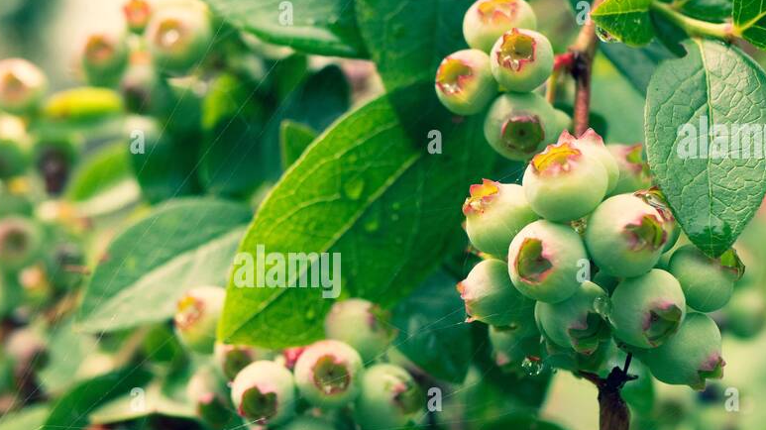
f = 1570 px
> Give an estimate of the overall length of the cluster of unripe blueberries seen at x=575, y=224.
about 5.8 centimeters
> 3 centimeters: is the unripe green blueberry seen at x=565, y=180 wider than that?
no
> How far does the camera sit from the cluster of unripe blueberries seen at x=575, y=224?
about 21.5 centimeters
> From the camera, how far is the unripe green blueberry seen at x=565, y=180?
about 21.0 centimeters
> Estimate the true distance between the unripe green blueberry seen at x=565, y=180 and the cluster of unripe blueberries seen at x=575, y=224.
about 0.8 centimeters
